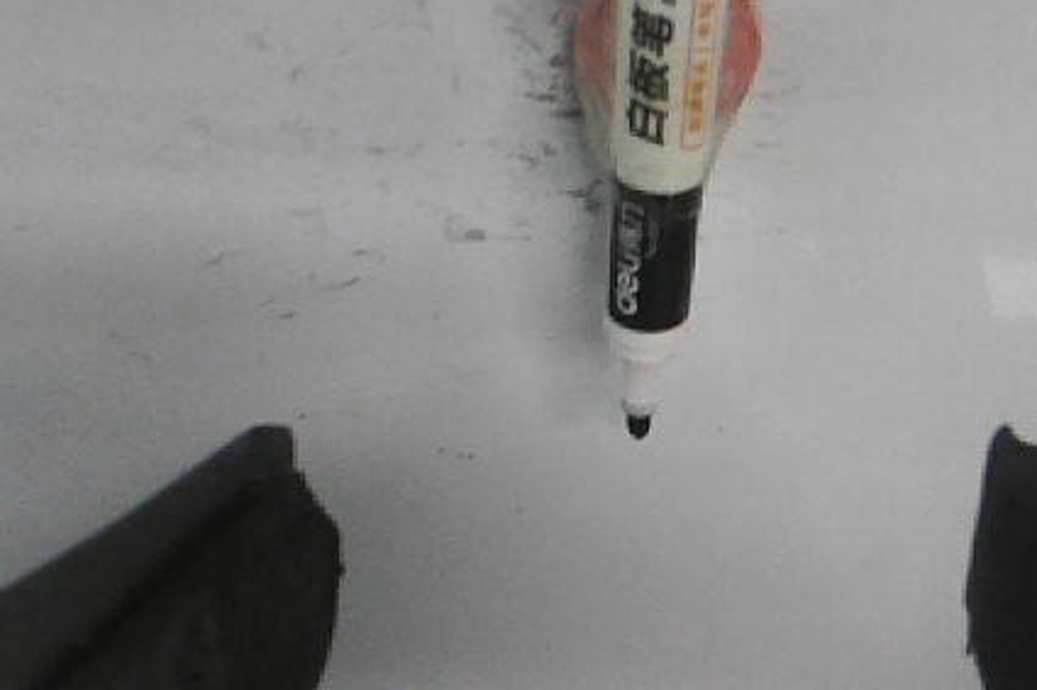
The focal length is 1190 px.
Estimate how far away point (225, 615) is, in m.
0.095
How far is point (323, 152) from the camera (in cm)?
21.0
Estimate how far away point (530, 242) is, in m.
0.221
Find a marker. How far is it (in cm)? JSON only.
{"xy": [672, 6], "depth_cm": 16.6}
